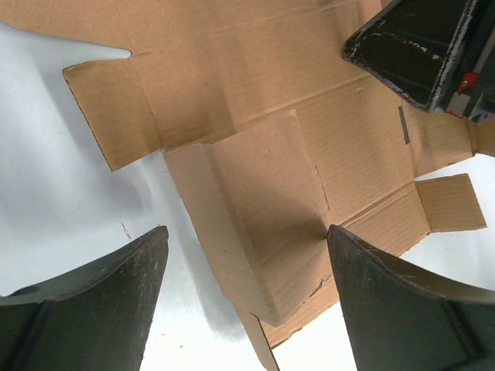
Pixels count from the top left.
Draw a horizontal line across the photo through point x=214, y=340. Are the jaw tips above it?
yes
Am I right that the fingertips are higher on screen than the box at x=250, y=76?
no
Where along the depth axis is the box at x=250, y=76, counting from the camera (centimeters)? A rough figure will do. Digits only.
17
